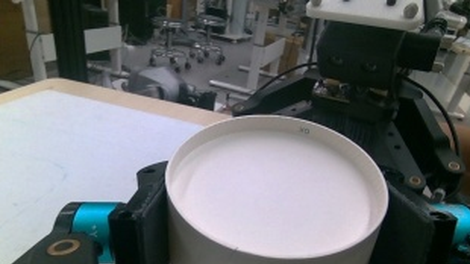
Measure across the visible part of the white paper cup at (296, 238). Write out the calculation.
Physical size ≈ 4.8 cm
Endpoints: (170, 242), (375, 236)
Apparent size = sqrt((375 - 170)^2 + (242 - 236)^2) = 205 px
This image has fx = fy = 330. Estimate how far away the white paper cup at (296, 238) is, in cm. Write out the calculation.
Depth = focal length * physical size / apparent size = 330 * 4.8 / 205 = 7.7 cm
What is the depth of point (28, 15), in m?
1.80
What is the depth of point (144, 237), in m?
0.07
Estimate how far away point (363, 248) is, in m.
0.07
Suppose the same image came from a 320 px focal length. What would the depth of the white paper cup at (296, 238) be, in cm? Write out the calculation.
Depth = focal length * physical size / apparent size = 320 * 4.8 / 205 = 7.5 cm
